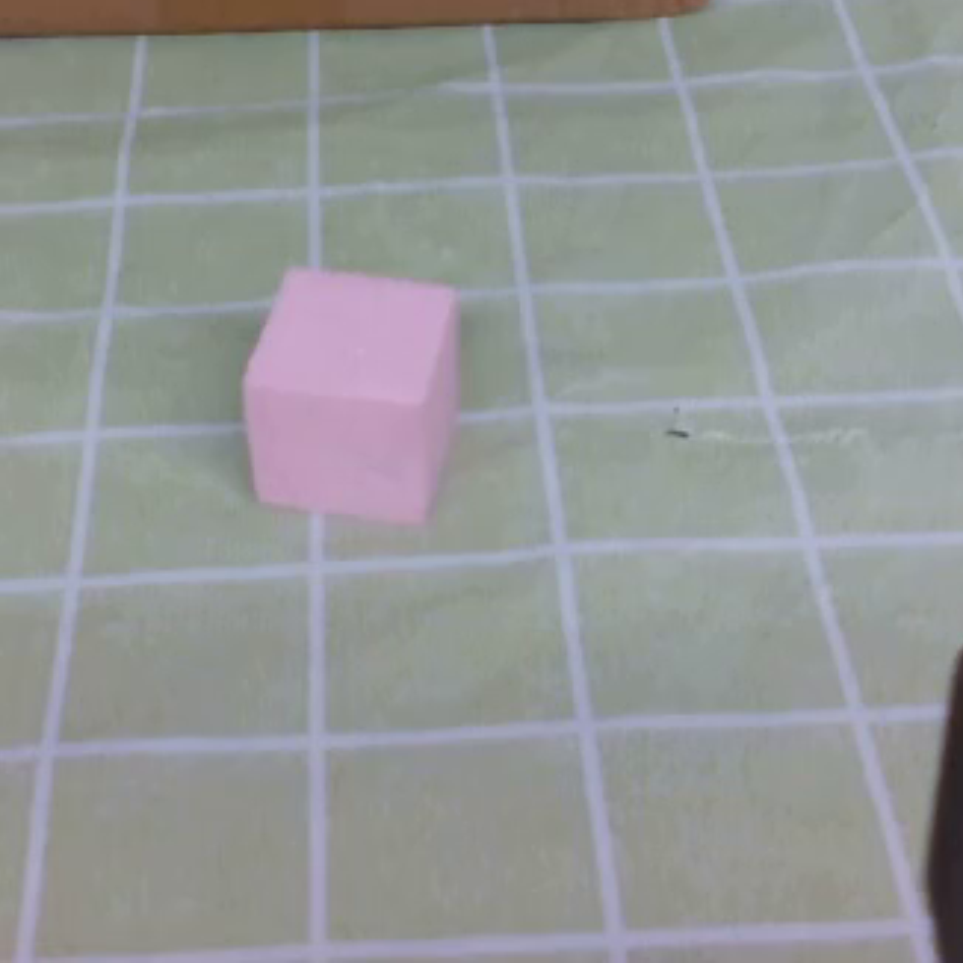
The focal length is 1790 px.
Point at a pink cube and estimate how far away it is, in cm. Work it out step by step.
Position in the image: (353, 397)
Edges: (333, 512), (367, 275)
Size in pixels = √((367 − 333)² + (512 − 275)²) = 239 px
Actual size ≈ 4.7 cm
Distance from the camera = focal length × actual size / size in pixels = 1790 × 4.7 / 239 = 35.2 cm
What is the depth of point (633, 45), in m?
0.472
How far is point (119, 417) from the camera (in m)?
0.377
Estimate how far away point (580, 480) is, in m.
0.360
